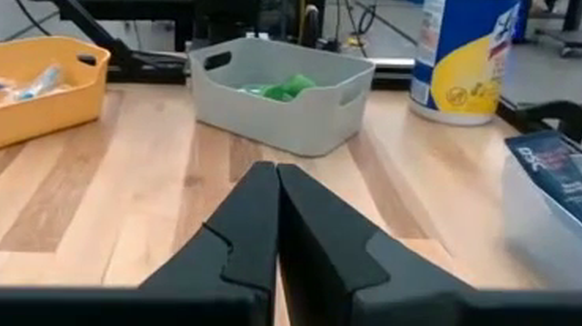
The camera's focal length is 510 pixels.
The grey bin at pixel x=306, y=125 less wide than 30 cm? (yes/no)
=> yes
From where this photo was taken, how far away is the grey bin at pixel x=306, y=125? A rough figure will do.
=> ~53 cm
